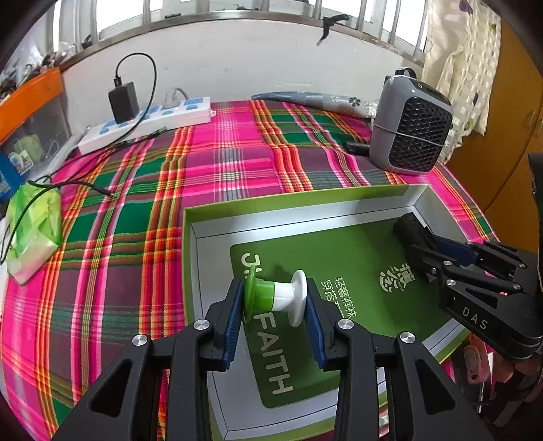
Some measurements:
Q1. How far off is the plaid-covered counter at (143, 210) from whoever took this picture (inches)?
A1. 6.7 in.

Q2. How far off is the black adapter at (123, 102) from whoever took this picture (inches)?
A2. 8.8 in.

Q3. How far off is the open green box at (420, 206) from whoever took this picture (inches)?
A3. 7.5 in.

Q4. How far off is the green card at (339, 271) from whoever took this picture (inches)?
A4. 5.8 in.

